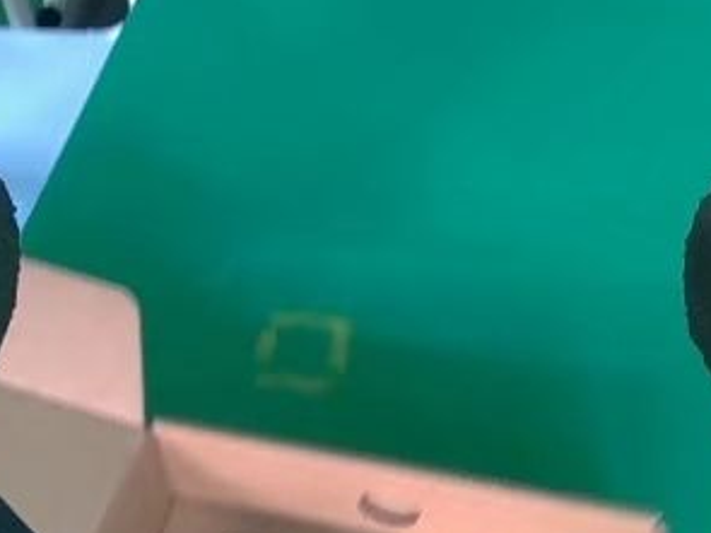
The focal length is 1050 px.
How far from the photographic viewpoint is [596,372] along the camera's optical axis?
44.4 centimetres

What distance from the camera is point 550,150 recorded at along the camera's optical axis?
20.79 inches

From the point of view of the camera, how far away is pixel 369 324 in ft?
1.518

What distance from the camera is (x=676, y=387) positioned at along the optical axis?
43.9cm

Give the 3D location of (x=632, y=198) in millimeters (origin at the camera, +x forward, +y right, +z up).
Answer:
(506, 131, 33)

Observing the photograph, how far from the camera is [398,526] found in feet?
1.270

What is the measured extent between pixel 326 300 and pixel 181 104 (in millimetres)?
155

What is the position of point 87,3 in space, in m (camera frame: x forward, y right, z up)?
(1.260, -0.333, 0.326)

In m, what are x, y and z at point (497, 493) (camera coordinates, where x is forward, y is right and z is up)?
(0.362, 0.047, -0.074)

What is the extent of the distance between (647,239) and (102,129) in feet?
0.920

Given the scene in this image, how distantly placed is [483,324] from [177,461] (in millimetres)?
149

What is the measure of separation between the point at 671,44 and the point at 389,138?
6.79 inches

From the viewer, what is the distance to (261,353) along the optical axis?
45.4cm

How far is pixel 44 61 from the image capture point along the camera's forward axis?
0.778 meters

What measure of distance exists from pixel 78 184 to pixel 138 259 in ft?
0.209

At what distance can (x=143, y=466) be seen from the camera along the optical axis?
1.225ft

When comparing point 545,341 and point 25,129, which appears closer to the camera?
point 545,341

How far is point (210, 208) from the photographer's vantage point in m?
0.508

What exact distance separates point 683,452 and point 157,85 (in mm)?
324
